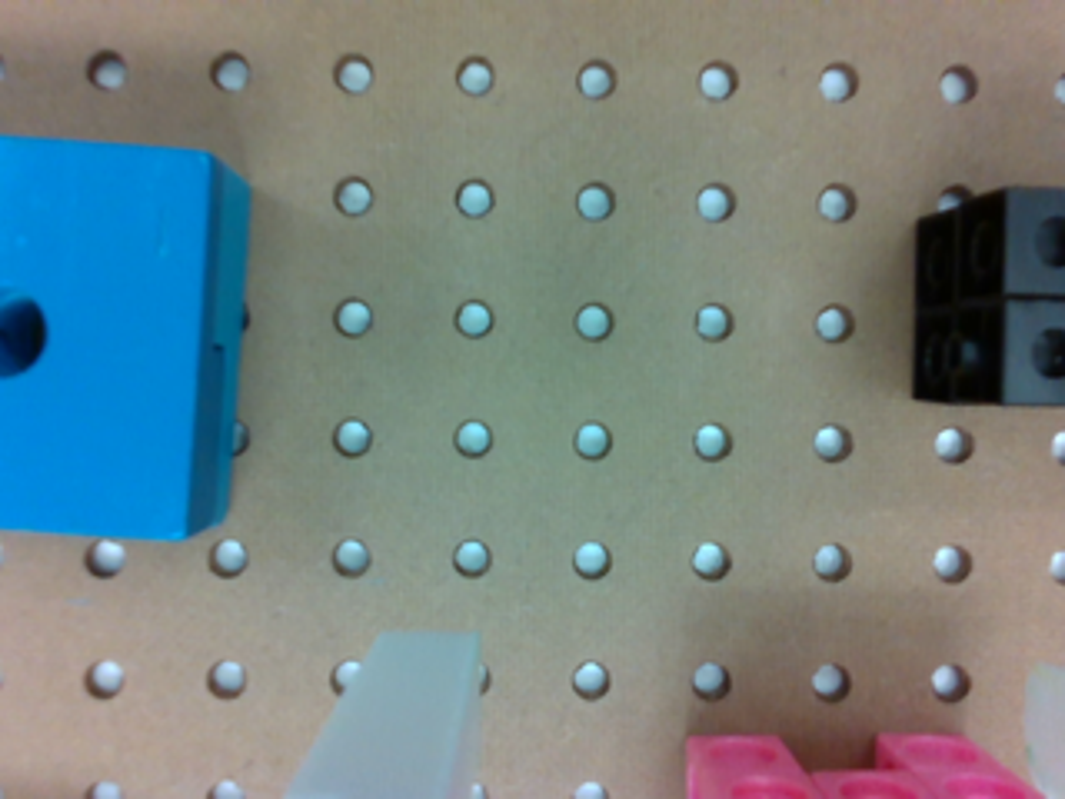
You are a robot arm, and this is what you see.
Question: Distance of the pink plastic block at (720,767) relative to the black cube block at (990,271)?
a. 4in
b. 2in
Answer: a. 4in

